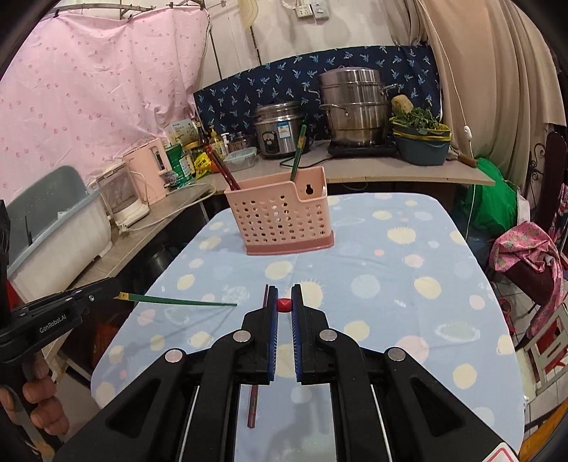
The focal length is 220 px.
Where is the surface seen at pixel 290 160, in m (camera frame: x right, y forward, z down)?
(0.022, 0.930, -0.346)

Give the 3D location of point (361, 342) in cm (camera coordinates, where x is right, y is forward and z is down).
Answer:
(9.7, 24.7, 13.2)

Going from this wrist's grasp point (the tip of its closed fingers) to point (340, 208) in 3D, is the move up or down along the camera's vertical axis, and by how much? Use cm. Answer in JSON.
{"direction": "up", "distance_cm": 11.3}

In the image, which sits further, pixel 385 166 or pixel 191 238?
pixel 191 238

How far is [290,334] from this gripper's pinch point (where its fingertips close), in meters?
0.186

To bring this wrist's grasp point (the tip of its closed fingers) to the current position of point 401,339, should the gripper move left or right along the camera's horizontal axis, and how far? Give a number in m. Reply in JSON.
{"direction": "right", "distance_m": 0.147}

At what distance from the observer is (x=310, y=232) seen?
415mm

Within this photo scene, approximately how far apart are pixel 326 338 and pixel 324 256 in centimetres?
33.8

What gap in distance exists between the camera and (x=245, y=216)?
0.417 metres

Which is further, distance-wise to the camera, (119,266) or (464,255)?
(119,266)

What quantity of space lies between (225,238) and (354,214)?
1.066 ft

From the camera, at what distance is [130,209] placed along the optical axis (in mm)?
650

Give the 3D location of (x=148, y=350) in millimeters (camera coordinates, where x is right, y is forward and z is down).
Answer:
(-237, 290, 193)

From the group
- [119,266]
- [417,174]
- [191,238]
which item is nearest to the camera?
[119,266]

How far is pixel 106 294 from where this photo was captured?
0.144m

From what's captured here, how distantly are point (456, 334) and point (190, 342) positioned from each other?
1.286 feet

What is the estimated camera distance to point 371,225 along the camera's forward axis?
0.456 metres

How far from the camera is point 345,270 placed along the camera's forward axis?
0.361 metres

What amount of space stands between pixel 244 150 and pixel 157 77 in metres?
0.709

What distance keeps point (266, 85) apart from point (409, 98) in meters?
0.771

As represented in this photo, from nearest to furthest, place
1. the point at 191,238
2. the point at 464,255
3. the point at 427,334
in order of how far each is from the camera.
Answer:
the point at 427,334 < the point at 464,255 < the point at 191,238

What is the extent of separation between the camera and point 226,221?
0.636 m

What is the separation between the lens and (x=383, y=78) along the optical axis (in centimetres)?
83.5

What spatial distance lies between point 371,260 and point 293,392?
25.4cm

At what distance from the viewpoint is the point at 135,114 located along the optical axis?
2.491 ft

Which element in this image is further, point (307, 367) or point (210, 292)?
point (210, 292)

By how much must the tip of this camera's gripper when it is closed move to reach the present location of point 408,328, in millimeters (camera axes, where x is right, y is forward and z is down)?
(161, 112, 81)
